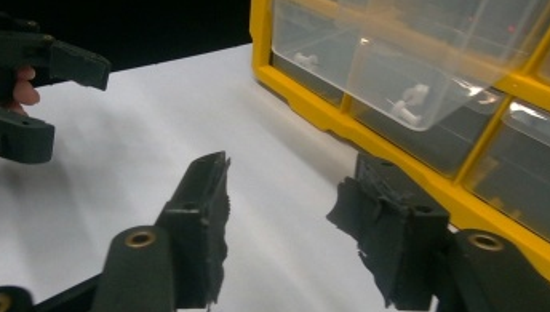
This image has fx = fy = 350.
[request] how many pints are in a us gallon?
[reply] there are 8 pints in a us gallon.
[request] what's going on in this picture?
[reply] a dark gripper is held open over a white surface next to a yellow cabinet of clear plastic drawers, with one drawer pulled out.
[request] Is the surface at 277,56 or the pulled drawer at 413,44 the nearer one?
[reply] the pulled drawer at 413,44
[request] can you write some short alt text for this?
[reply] an open black gripper facing a yellow organizer with see-through drawers.
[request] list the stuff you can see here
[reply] gripper jaws, yellow cabinet, clear drawers, white surface, fingertips
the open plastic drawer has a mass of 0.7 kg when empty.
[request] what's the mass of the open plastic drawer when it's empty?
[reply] it's 0.7 kg when empty.
